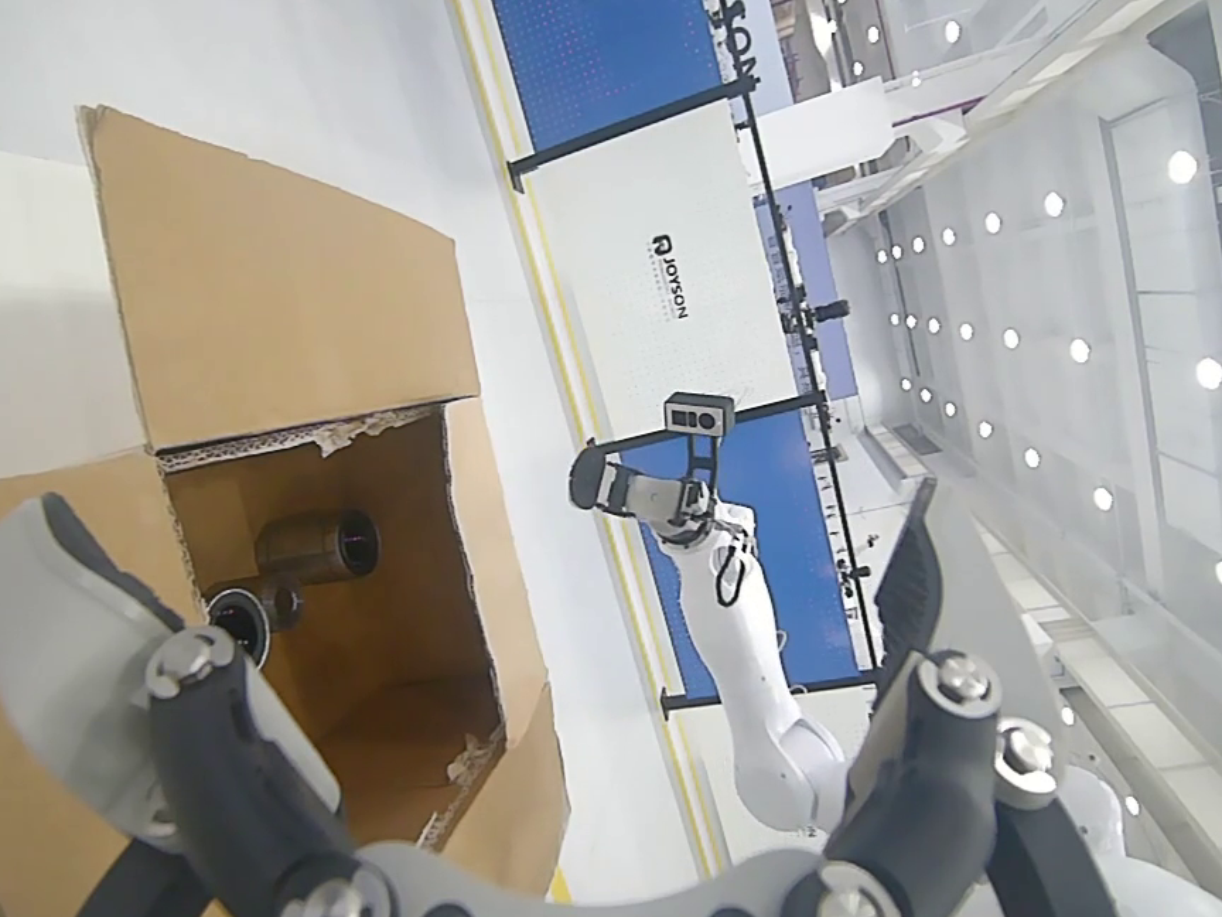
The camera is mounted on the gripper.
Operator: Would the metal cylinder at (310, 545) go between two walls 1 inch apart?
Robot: no
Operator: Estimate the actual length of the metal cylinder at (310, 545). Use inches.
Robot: 3.2 inches
